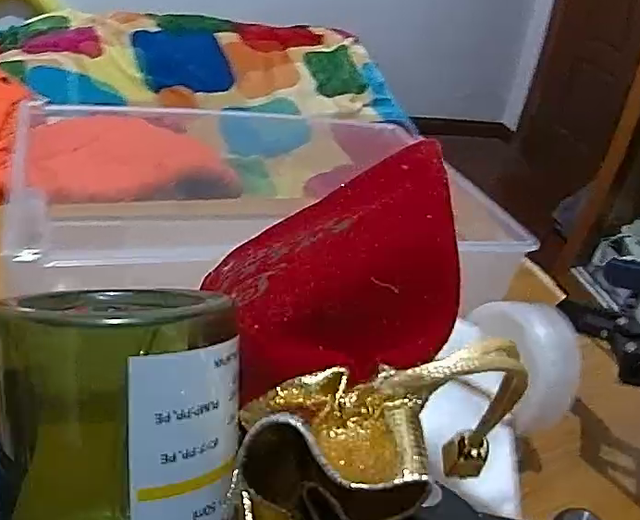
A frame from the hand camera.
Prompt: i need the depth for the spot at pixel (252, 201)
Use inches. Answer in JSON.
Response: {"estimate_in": 15.3}

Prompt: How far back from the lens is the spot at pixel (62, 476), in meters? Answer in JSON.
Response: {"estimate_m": 0.068}

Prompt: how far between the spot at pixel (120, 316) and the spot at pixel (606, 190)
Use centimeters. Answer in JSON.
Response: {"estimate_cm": 164.1}

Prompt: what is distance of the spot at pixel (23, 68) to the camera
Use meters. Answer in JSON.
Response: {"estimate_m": 0.725}

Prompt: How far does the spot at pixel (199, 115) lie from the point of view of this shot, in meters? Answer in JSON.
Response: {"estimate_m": 0.334}

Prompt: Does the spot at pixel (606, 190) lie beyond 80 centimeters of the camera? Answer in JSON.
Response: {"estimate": true}

